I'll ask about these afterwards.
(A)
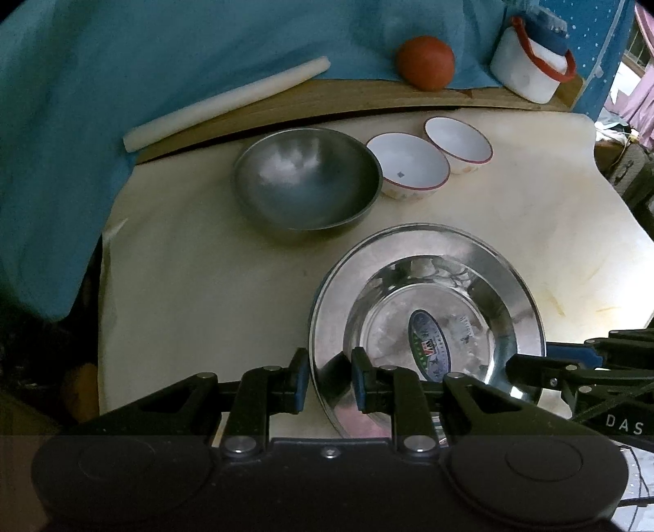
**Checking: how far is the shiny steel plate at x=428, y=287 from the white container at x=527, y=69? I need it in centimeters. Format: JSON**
{"result_cm": 37.5}

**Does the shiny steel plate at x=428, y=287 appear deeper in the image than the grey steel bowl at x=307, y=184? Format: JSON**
{"result": false}

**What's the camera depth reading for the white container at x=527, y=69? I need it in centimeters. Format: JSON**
{"result_cm": 28.0}

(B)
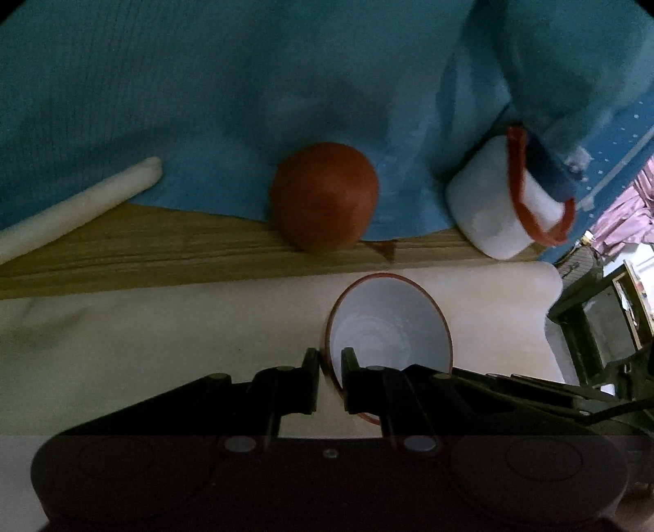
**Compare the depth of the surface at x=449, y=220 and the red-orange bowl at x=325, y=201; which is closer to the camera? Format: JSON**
{"result": "red-orange bowl at x=325, y=201"}

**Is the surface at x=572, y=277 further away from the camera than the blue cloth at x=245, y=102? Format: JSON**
{"result": true}

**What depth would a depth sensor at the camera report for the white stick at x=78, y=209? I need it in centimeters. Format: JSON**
{"result_cm": 13.6}

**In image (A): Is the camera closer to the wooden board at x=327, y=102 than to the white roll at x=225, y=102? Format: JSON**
{"result": false}

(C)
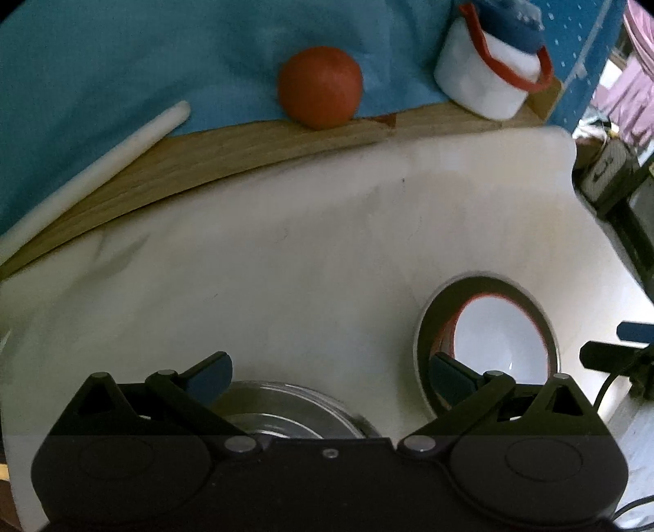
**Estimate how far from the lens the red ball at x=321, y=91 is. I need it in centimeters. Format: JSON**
{"result_cm": 19.9}

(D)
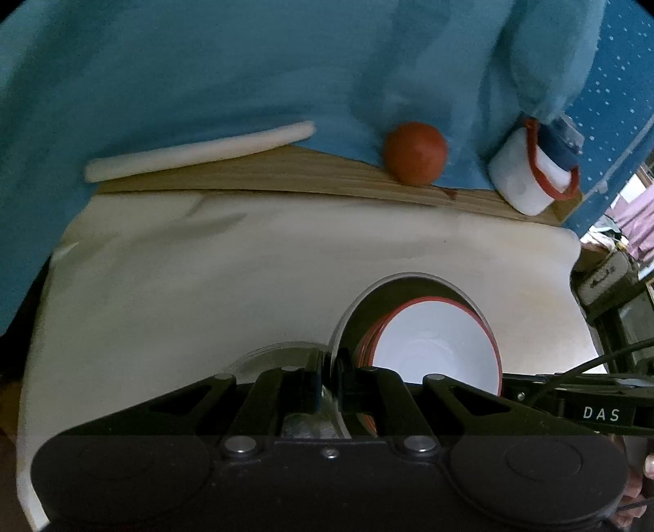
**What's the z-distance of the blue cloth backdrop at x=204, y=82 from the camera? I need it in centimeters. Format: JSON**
{"result_cm": 21.1}

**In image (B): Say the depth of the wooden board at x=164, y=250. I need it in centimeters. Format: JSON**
{"result_cm": 17.1}

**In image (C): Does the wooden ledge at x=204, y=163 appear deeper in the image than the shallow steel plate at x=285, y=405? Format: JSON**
{"result": true}

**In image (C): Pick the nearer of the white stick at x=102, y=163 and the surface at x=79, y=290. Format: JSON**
{"result": "white stick at x=102, y=163"}

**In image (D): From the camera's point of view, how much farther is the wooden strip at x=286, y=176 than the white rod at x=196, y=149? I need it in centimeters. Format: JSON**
{"result_cm": 4.2}

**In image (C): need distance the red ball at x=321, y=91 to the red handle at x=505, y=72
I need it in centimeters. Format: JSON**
{"result_cm": 17.6}

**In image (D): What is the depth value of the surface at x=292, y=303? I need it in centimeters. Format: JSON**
{"result_cm": 27.6}

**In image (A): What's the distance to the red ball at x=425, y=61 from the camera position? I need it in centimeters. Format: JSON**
{"result_cm": 26.0}

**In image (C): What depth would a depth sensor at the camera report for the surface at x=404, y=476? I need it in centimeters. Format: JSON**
{"result_cm": 4.7}

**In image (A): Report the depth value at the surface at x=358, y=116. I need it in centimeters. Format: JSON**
{"result_cm": 33.1}

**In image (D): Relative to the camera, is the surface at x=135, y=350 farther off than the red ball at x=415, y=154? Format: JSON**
{"result": false}

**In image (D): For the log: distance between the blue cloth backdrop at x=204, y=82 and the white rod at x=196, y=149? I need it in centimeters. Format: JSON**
{"result_cm": 6.3}

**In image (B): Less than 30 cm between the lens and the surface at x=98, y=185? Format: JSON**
{"result": true}

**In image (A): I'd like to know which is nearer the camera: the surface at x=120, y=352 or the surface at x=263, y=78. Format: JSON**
{"result": "surface at x=120, y=352"}

